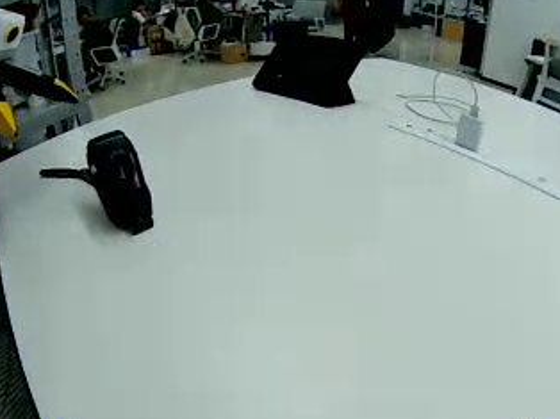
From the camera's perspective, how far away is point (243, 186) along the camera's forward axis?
1.395 ft

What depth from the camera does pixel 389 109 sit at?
678 millimetres

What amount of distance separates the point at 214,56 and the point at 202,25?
1.657 ft

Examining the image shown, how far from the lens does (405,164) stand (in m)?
0.474

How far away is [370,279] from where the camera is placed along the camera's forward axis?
296mm

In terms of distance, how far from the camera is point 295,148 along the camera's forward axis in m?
0.514

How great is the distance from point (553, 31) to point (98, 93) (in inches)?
234.90

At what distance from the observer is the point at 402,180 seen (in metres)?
0.436

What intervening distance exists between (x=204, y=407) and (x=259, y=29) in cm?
566.4

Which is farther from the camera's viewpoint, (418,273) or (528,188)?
(528,188)

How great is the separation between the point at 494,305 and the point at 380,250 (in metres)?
0.112

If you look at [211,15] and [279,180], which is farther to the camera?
[211,15]

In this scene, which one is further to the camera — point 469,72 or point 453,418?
point 469,72

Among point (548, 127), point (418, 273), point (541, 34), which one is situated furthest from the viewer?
point (541, 34)

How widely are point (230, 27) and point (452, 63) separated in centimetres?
329.9

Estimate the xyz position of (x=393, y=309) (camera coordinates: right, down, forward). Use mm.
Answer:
(85, 73, 267)

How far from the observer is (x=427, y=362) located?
22.5 cm

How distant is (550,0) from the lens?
3699mm

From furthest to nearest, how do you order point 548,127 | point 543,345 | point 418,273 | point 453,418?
point 548,127 → point 418,273 → point 543,345 → point 453,418

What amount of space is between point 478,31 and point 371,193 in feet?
19.463

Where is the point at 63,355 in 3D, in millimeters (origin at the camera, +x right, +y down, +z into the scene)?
(-160, 102, 228)

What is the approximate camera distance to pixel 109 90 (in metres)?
4.054

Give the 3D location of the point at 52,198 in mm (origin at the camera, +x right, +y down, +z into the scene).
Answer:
(-293, -22, 427)
